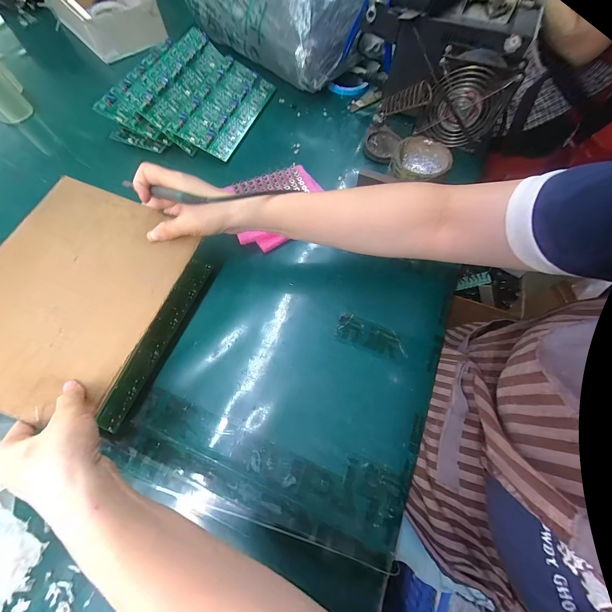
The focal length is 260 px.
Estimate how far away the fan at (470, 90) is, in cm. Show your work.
Edges: (491, 50), (446, 147)
True size ≈ 16.6 cm
Size in the image = √((491 − 446)² + (147 − 50)²) = 107 px
Depth = focal length × true size / size in the image = 260 × 16.6 / 107 = 40.3 cm
